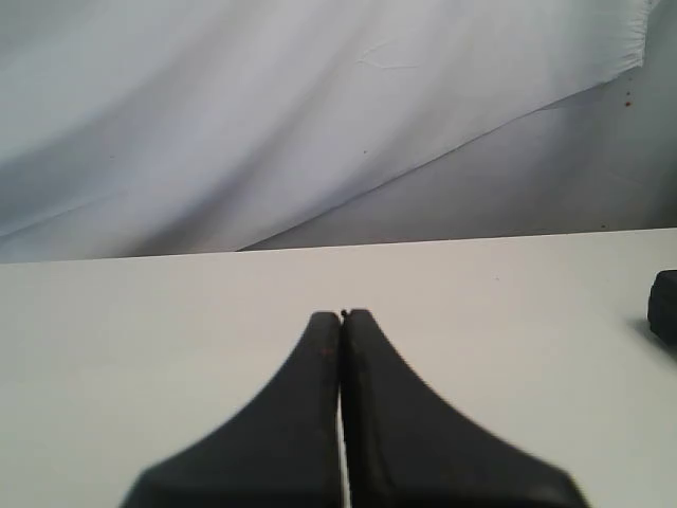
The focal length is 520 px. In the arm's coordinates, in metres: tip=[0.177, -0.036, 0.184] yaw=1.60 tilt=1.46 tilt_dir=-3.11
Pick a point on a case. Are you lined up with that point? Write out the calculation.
Case: at (665, 305)
Where the gripper would land if lowered vertically: below the picture
Offset right in the picture ≈ 0.289 m
Offset up in the picture ≈ 0.291 m
Picture right, in the arm's axes = (cos(yaw), sin(yaw)) = (cos(1.60), sin(1.60)) = (-0.029, 1.000)
Picture up, in the arm's axes = (-sin(yaw), cos(yaw)) = (-1.000, -0.029)
Move = offset right × picture right + offset up × picture up = 0.289 × (-0.029, 1.000) + 0.291 × (-1.000, -0.029) = (-0.299, 0.281) m
Target = tip + move = (0.177, -0.036) + (-0.299, 0.281) = (-0.122, 0.245) m
Length of the move = √((-0.299)² + 0.281²) = 0.410 m
Lined up (within 0.02 m)? 0.410 ≥ 0.02, so no
